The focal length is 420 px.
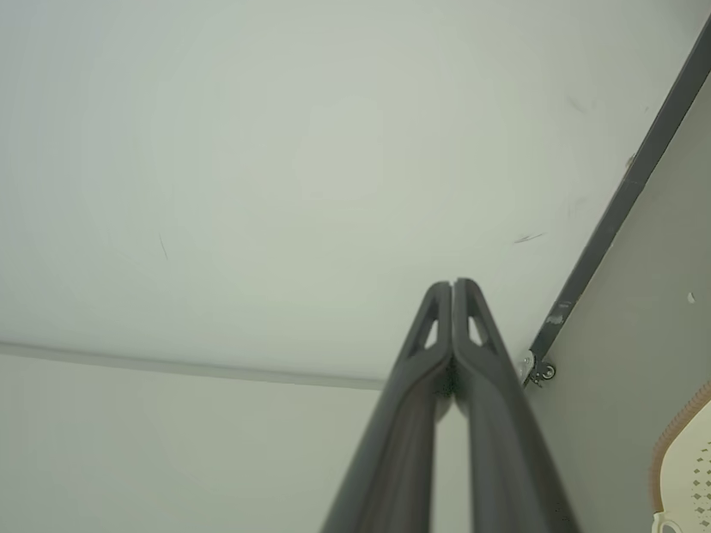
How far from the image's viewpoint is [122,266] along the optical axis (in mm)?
733

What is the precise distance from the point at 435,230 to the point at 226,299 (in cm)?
37.4

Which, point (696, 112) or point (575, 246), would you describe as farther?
point (575, 246)

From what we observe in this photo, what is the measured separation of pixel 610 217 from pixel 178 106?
26.99 inches

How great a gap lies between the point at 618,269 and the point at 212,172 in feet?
2.127

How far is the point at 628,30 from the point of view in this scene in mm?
619

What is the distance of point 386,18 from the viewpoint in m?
0.616

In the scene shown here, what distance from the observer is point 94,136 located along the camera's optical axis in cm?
66.2

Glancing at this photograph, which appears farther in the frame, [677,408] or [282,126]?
[282,126]

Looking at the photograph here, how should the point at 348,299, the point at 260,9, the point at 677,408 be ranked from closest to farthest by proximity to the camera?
the point at 677,408 < the point at 260,9 < the point at 348,299

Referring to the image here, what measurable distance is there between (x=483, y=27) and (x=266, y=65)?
1.004ft

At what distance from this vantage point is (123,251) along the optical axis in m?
0.725

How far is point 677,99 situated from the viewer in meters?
0.564

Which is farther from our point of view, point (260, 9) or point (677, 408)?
point (260, 9)

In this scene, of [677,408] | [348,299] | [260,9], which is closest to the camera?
[677,408]

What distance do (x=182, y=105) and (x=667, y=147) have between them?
68.6 cm

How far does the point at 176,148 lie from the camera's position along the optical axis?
67.3 cm

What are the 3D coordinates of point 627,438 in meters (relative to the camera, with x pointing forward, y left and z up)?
(0.556, -0.403, -0.255)

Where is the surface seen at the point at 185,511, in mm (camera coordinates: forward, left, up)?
(703, 274, -398)

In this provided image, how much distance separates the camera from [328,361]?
830 mm

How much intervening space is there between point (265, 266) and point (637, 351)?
1.985ft

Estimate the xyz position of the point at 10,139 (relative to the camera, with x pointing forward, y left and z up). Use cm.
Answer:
(66.2, 45.5, 16.6)

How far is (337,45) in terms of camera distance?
62.8 cm
